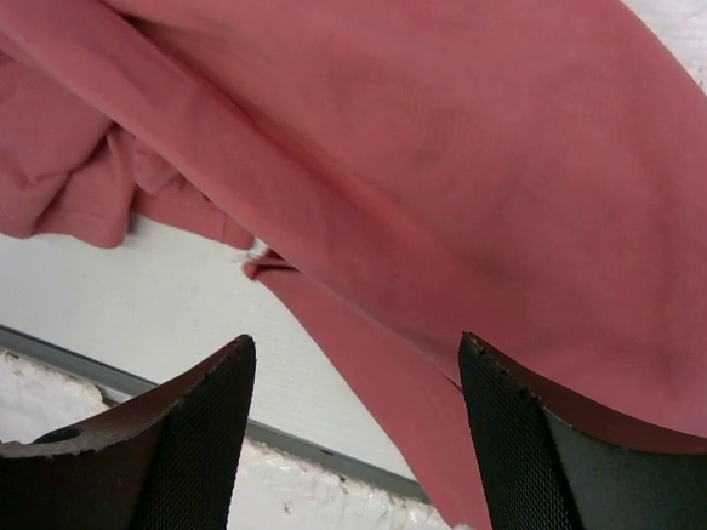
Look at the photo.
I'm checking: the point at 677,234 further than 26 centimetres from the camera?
no

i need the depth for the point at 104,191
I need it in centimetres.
29 centimetres

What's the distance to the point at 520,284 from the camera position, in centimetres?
21 centimetres

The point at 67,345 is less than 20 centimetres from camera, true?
no

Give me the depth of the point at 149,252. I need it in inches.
13 inches

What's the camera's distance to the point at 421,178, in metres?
0.21 metres

